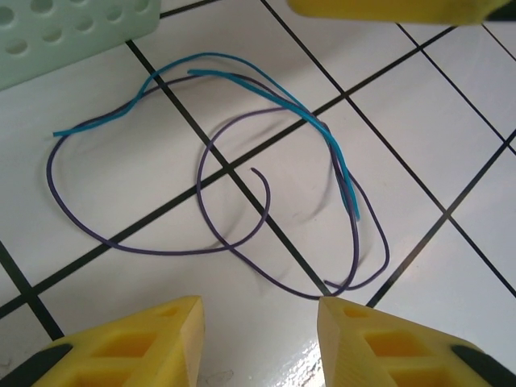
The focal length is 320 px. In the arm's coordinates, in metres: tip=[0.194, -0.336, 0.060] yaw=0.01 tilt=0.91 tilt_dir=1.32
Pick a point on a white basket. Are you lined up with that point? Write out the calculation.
White basket: pixel (47, 35)
Going straight down, the gripper lands at: (222, 317)
Offset right in the image ≈ -0.087 m
Offset up in the image ≈ 0.109 m
Image right, in the arm's axes = (cos(yaw), sin(yaw)) = (cos(0.01), sin(0.01)) = (1.000, 0.010)
Image up, in the arm's axes = (-sin(yaw), cos(yaw)) = (-0.010, 1.000)
Move = offset right * image right + offset up * image up = -0.087 * (1.000, 0.010) + 0.109 * (-0.010, 1.000) = (-0.088, 0.108) m
Target = tip + move = (0.194, -0.336) + (-0.088, 0.108) = (0.106, -0.228) m
Length of the move = sqrt((-0.088)^2 + 0.108^2) = 0.139 m
Lined up (within 0.02 m)? 0.139 >= 0.02, so no
